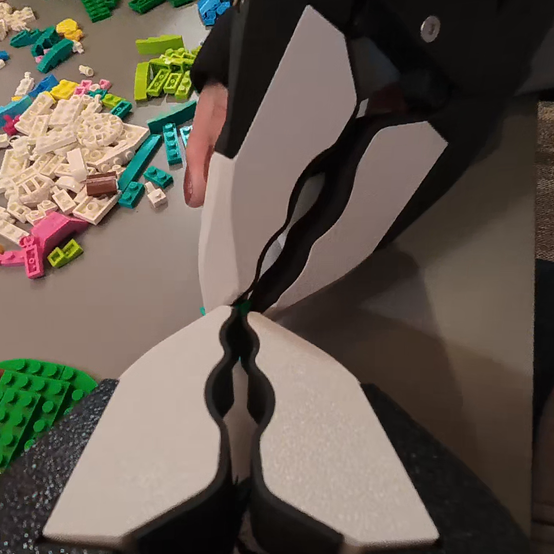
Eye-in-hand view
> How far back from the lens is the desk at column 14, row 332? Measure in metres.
0.184
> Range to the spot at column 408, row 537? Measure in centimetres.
6.0
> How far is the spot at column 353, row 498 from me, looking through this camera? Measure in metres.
0.066
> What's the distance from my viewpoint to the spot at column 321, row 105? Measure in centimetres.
12.6
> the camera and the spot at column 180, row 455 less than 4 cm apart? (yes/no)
No
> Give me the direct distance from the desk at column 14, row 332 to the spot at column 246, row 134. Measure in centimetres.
14.7
